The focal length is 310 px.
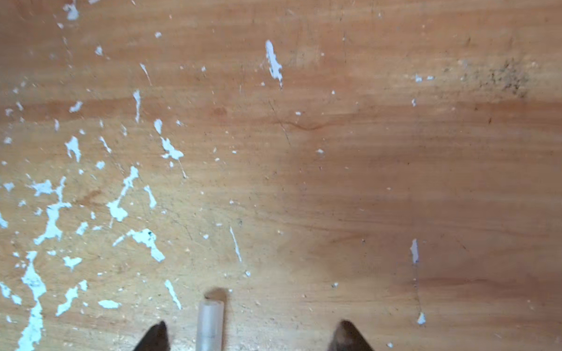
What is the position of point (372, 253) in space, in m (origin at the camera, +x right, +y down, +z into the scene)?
(0.051, 0.042, 0.190)

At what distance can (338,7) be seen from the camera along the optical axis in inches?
8.24

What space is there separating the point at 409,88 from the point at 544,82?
7.0 centimetres

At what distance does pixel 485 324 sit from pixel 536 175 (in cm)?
8.0

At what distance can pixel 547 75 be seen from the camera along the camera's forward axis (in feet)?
0.623

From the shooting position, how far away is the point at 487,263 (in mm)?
183

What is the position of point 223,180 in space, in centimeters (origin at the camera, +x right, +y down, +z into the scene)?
(-3.9, 0.3, 20.5)

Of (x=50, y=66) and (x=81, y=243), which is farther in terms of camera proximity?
(x=50, y=66)

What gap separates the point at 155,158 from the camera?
0.699ft

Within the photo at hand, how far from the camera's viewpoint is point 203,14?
22.1 centimetres

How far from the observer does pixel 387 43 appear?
203 millimetres

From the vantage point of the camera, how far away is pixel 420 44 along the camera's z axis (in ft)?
0.656

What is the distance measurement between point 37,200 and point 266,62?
195mm

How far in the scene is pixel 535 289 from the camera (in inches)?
7.06

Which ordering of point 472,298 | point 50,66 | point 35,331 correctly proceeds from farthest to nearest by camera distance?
point 50,66, point 35,331, point 472,298

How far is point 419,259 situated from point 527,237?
55 mm

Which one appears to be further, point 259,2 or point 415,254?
point 259,2
